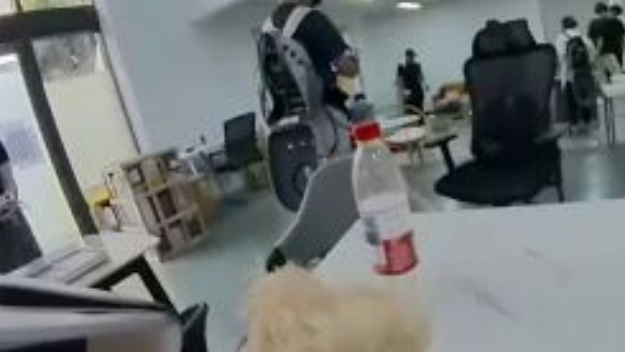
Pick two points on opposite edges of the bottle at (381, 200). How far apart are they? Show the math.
Physical span ~ 19.0 cm
Edges: (366, 122), (397, 277)
Apparent span = sqrt((397 - 366)**2 + (277 - 122)**2) = 158 px
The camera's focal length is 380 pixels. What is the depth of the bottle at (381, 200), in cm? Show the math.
Distance from the camera = focal length * physical span / apparent span = 380 * 19.0 / 158 = 45.7 cm
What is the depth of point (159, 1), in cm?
408.6
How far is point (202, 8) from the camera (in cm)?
426.4
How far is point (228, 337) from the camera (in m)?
1.90
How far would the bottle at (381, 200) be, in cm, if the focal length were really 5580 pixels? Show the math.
Distance from the camera = focal length * physical span / apparent span = 5580 * 19.0 / 158 = 671.0 cm
